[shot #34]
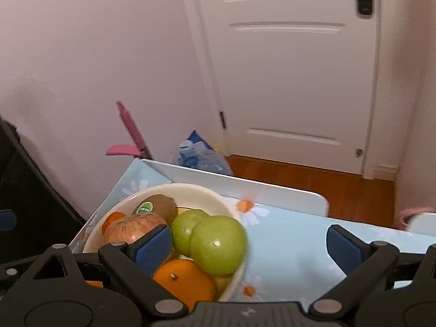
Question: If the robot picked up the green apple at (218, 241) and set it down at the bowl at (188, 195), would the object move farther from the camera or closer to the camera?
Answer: Farther.

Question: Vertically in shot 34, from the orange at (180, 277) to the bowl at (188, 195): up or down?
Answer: Up.

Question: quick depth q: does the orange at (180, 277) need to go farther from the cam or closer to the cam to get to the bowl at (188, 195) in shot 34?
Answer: Farther.

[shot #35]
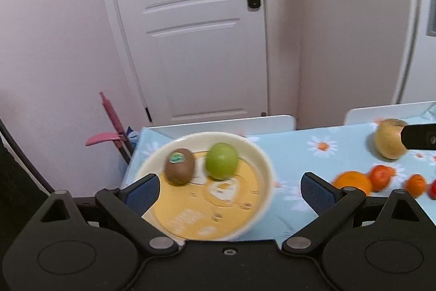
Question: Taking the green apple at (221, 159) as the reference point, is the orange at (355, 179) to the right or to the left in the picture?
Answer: Right.

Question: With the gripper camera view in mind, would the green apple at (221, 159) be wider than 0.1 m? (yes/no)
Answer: No.

